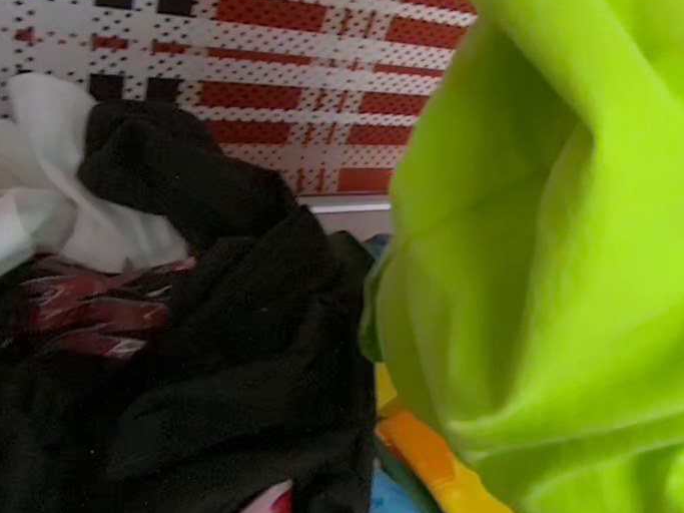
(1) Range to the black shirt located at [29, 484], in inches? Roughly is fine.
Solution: Around 9 in.
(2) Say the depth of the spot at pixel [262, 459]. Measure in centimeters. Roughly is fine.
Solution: Around 29 cm.
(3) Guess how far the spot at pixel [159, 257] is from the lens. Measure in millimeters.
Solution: Around 381 mm.
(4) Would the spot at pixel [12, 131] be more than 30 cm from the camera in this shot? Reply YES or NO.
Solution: YES.
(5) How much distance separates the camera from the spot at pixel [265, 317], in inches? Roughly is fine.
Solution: Around 13 in.
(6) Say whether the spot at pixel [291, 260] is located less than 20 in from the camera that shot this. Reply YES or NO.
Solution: YES.
